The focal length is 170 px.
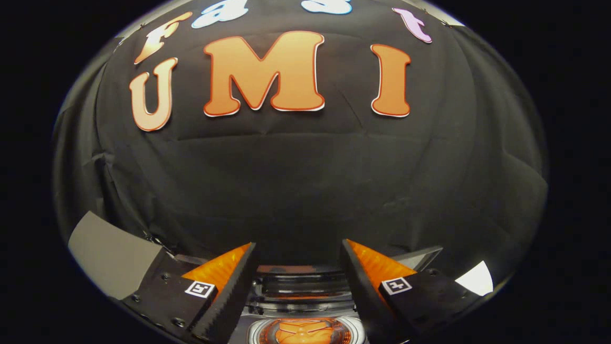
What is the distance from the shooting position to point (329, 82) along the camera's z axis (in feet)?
1.383

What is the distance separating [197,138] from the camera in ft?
1.481

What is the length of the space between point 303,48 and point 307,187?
1.664ft

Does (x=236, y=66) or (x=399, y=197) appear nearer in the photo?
(x=236, y=66)

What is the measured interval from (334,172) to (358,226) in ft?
1.086

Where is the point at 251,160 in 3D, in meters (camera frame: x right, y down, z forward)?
(-0.165, -0.042, 0.508)

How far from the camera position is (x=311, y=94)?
0.431 m

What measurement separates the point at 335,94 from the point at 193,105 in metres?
0.433

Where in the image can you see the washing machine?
[302,303]

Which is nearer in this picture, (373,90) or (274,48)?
(274,48)

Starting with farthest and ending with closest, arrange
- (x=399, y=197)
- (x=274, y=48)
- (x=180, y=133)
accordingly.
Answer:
(x=399, y=197) > (x=180, y=133) > (x=274, y=48)

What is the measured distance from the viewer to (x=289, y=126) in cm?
47.2

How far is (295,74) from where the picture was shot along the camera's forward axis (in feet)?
1.303

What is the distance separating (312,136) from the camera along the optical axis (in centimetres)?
49.5

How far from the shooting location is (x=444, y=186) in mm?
654

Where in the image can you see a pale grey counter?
(107, 255)

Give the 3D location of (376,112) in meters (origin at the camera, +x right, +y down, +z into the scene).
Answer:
(0.226, -0.217, 0.475)

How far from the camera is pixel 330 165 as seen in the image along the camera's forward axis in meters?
0.543

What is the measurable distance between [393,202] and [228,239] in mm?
759
